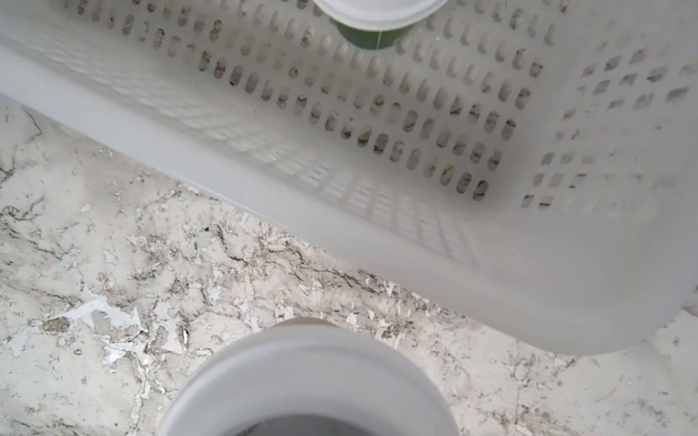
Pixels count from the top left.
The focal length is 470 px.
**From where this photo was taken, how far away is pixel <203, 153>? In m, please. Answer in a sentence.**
The camera sees pixel <203, 153> at a depth of 0.157 metres.

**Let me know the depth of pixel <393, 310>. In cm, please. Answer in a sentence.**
Relative to the camera, pixel <393, 310> sits at a depth of 26.3 centimetres.

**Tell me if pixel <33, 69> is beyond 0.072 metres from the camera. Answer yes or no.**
Yes

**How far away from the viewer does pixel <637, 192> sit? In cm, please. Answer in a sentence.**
The range from the camera to pixel <637, 192> is 18.5 centimetres.

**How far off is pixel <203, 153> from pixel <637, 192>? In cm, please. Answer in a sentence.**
A straight line from pixel <637, 192> to pixel <203, 153> would be 15.5 centimetres long.

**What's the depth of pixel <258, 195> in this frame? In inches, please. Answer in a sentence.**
Pixel <258, 195> sits 6.2 inches from the camera.

